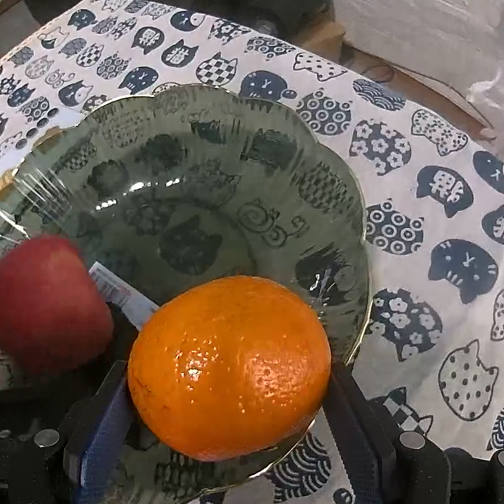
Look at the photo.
Q1. From this photo, how wide is the small orange at (x=230, y=369) in cm? A rough figure will do. Just the number.
A1. 6

Q2. From where this photo was taken, how far away is the small orange at (x=230, y=369) in cm? A rough figure will do. Just the number.
A2. 9

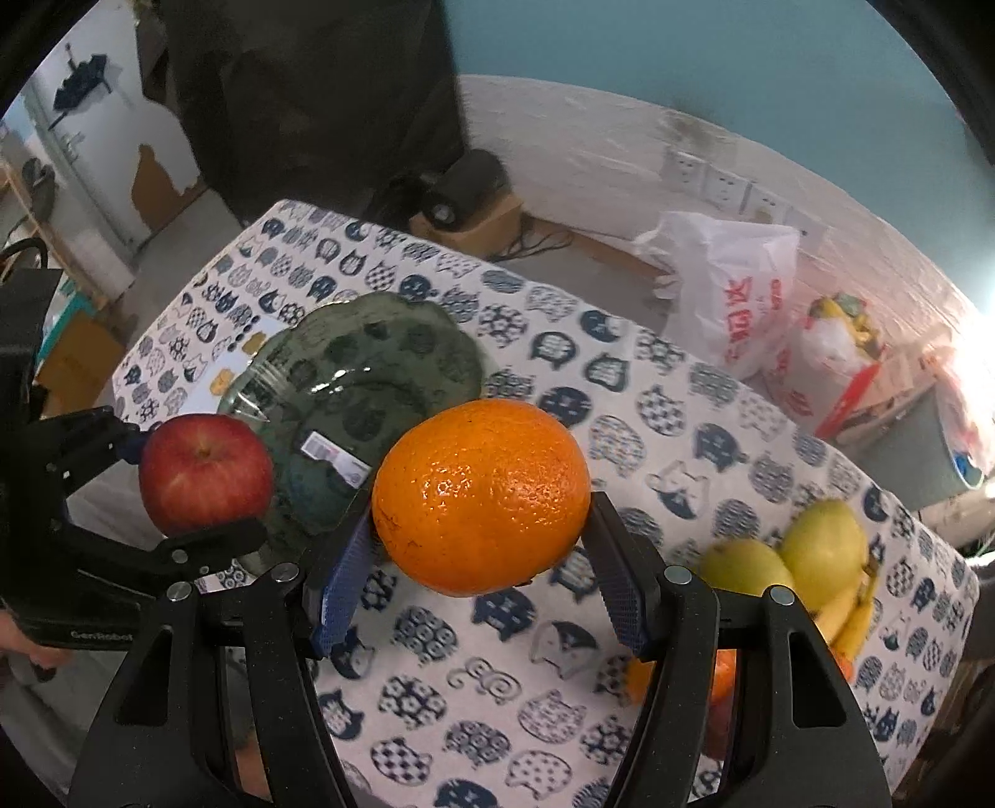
Q3. From this photo, how wide is the tangerine at (x=482, y=495) in cm? A rough figure will do. Just the number.
A3. 6

Q4. From where this photo was taken, how far away is the white plastic bag at (x=734, y=268) in cm? A rough figure will do. Just the number.
A4. 51

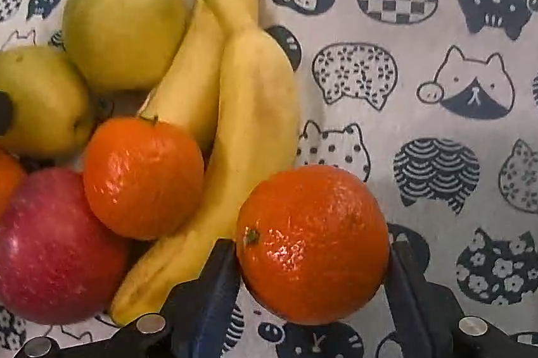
Q5. From where this photo was taken, how far away is the cloth at (x=523, y=100) in cm? A rough figure will do. Just the number.
A5. 18

